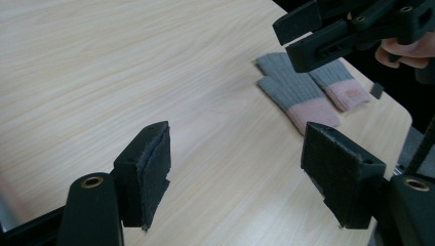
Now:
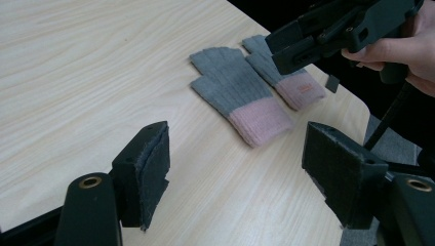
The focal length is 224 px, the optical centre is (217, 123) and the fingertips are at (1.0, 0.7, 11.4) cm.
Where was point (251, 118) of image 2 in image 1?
[306, 114]
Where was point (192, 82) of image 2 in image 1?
[258, 81]
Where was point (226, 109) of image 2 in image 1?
[286, 104]
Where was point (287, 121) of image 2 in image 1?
[335, 119]
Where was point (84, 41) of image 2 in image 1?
[177, 43]
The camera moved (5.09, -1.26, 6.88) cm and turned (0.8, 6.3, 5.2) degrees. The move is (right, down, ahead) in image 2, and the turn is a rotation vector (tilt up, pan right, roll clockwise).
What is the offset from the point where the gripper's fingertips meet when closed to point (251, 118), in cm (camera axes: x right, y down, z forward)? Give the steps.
In image 1: (306, 114)
Lens distortion: small
Without the rotation = (306, 114) rotated by (-0.8, -6.3, -5.2) degrees = (278, 111)
Shift in x = 278 - 251 = 27 px
Pixels from centre = 278 - 217 = 61 px
Depth = (focal length · move right - pixels from centre · move ahead) / shift = (224 · 5.09 - 61 · 6.88) / 27 = (1140.16 - 419.68) / 27 = 720.48 / 27 = 26.7 cm
Right of the camera = (x - centre x) · depth / focal length = (251 - 217) · 26.7 / 224 = 4.1 cm
Down from the camera = (y - centre y) · depth / focal length = (118 - 123) · 26.7 / 224 = -0.6 cm
Offset = (right, down, depth) - fingertips = (4.1, -0.6, 26.7) - (1.0, 0.7, 11.4) = (3.1, -1.3, 15.3) cm
Would the fingertips close on that exact spot? no
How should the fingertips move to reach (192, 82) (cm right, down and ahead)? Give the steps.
In image 1: (258, 81)
Lens distortion: small
Without the rotation = (258, 81) rotated by (-0.8, -6.3, -5.2) degrees = (229, 82)
Shift in x = 229 - 192 = 37 px
Pixels from centre = 229 - 217 = 12 px
Depth = (focal length · move right - pixels from centre · move ahead) / shift = (224 · 5.09 - 12 · 6.88) / 37 = (1140.16 - 82.56) / 37 = 1057.6 / 37 = 28.6 cm
Right of the camera = (x - centre x) · depth / focal length = (192 - 217) · 28.6 / 224 = -3.2 cm
Down from the camera = (y - centre y) · depth / focal length = (82 - 123) · 28.6 / 224 = -5.2 cm
Offset = (right, down, depth) - fingertips = (-3.2, -5.2, 28.6) - (1.0, 0.7, 11.4) = (-4.2, -5.9, 17.2) cm
Would the fingertips close on that exact spot? no
